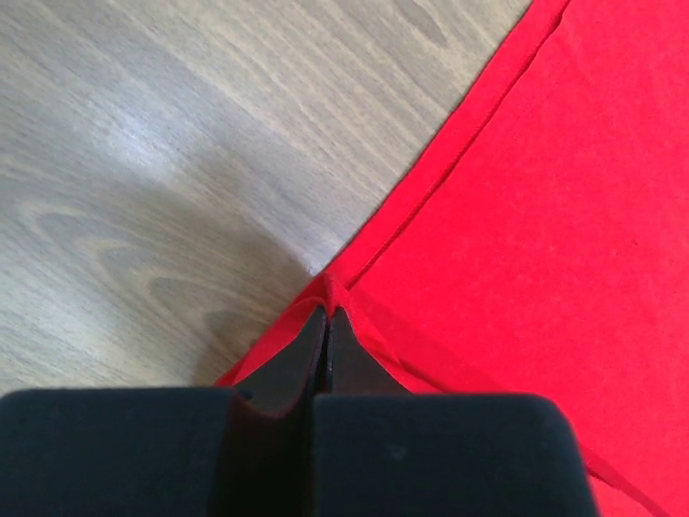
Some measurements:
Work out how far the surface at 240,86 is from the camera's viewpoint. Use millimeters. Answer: Around 169 millimeters.
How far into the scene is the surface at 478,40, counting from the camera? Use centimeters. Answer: I'd estimate 20.1 centimeters.
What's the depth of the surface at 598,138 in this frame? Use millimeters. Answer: Maybe 235 millimeters.
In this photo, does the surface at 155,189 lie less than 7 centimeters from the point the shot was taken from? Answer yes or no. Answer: no
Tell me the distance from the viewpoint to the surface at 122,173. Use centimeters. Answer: I'd say 16.0 centimeters.
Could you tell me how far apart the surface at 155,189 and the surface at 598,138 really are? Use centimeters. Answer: I get 23.2 centimeters.
